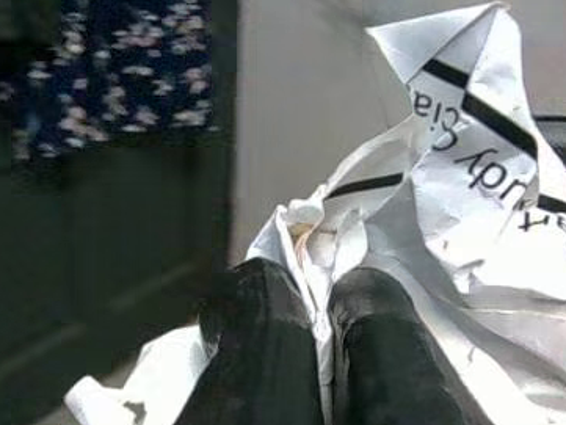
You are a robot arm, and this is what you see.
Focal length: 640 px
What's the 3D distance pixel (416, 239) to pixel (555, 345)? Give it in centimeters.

3.0 centimeters.

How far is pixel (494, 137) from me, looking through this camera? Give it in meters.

0.112 meters.

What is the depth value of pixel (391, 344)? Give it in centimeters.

7.3 centimeters.

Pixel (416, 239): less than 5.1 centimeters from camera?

No.

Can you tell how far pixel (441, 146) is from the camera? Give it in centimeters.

11.3 centimeters.

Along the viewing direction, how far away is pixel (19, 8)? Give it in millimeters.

766 millimeters.

